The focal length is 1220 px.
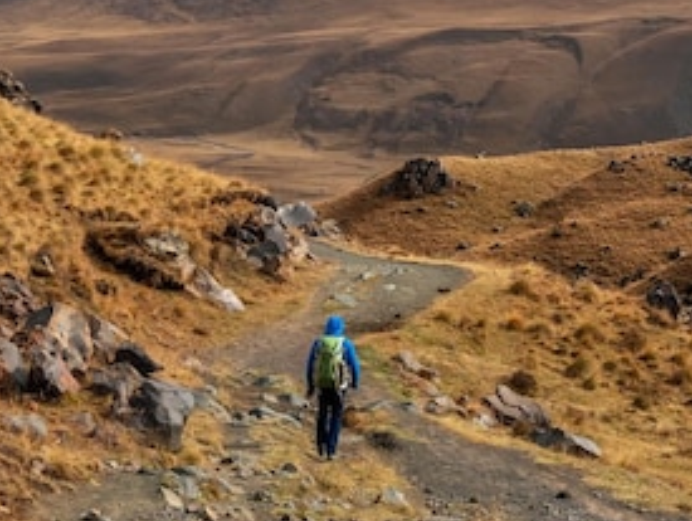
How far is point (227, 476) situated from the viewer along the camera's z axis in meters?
16.9

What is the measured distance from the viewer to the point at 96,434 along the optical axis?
1676 centimetres

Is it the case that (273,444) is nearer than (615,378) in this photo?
Yes

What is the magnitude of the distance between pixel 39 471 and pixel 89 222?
15961 mm

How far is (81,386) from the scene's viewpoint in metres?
18.2

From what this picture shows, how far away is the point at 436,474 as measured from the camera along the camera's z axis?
2006 centimetres

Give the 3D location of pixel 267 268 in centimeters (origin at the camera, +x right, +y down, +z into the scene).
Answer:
(-221, 21, 3451)

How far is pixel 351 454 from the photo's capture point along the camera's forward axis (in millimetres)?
20237

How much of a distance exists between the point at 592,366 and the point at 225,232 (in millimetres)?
11077

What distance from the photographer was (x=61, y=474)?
49.2ft

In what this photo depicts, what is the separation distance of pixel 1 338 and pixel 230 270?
1560 cm

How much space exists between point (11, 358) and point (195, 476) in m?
3.46

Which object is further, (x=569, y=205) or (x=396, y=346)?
(x=569, y=205)

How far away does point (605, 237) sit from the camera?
67.5m

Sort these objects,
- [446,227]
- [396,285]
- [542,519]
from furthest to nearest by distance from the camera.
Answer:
[446,227] → [396,285] → [542,519]

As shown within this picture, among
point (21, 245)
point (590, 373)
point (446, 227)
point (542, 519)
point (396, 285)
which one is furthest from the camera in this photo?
point (446, 227)

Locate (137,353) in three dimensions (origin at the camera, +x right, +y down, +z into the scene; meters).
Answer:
(-3.56, 1.59, 20.83)

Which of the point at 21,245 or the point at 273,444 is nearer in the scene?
the point at 273,444

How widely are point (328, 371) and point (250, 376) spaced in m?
6.03

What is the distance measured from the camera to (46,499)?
14193mm

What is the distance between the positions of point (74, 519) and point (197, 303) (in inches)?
616

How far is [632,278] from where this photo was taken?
6112cm

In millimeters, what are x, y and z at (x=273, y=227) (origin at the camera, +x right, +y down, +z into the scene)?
(-2174, -973, 36320)
